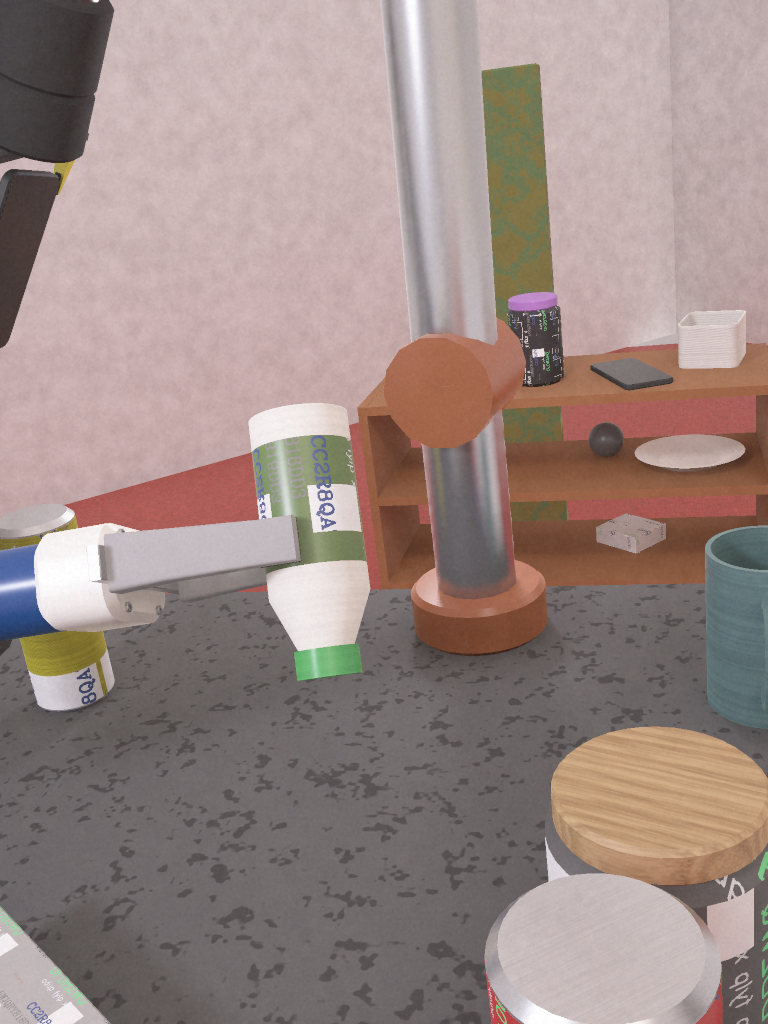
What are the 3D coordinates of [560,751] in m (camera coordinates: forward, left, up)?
(0.600, -0.100, -0.136)

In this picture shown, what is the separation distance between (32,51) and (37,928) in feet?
1.730

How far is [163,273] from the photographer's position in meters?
3.684

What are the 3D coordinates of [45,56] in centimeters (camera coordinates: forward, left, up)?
(68.0, 21.8, 29.3)

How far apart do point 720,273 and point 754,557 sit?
14.527ft

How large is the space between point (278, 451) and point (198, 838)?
0.742ft

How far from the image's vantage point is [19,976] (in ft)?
1.420

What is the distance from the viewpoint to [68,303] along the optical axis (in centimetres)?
354.1

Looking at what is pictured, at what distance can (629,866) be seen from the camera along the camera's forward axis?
35.4 centimetres

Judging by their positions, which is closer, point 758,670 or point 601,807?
point 601,807

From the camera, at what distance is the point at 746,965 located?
365mm

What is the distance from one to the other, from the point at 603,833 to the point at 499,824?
0.635 feet

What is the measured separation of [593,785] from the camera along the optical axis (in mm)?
386

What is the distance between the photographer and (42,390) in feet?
11.697

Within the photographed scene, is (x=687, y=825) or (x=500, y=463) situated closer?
(x=687, y=825)

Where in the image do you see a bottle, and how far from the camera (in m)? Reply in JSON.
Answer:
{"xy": [328, 532], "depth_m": 0.472}

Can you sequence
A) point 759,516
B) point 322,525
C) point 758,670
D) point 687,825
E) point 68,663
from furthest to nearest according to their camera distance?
point 759,516, point 68,663, point 758,670, point 322,525, point 687,825

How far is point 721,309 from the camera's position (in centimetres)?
477.4
